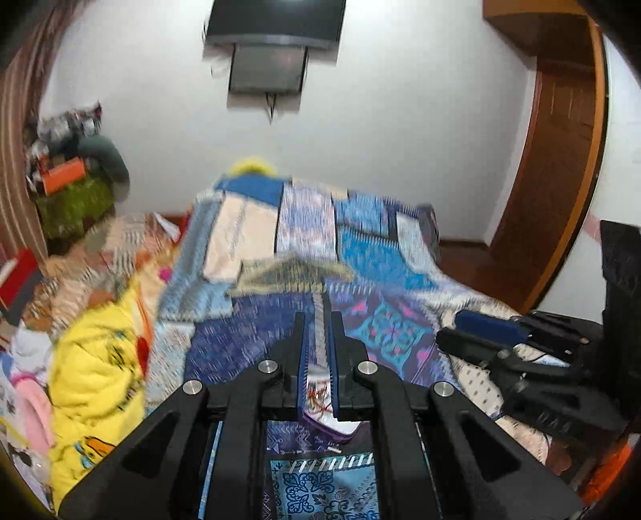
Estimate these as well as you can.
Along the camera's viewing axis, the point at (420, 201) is 66.4 inches out.
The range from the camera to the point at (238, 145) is 50.0 inches.
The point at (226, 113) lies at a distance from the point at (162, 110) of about 16.3 inches.
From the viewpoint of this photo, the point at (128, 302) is 15.9 inches away.
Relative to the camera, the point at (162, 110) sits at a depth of 40.4 inches.
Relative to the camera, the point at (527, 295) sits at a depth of 55.7 inches.
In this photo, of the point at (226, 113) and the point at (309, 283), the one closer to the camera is the point at (309, 283).
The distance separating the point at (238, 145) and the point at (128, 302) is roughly 45.3 inches.
